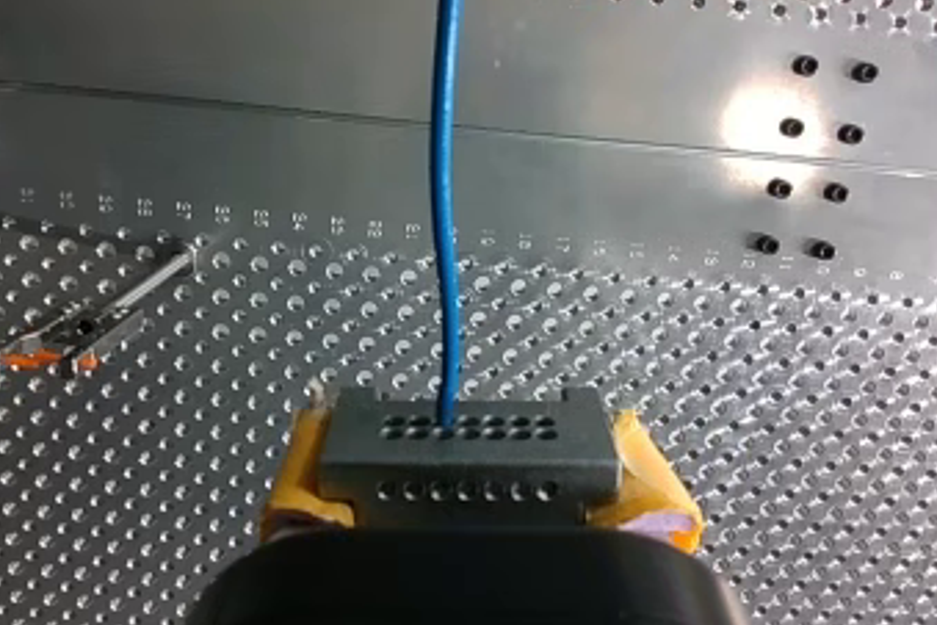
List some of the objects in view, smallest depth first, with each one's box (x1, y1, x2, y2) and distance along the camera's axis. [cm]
- black screw: [851, 61, 879, 83]; 41.0 cm
- black screw: [837, 124, 865, 144]; 42.0 cm

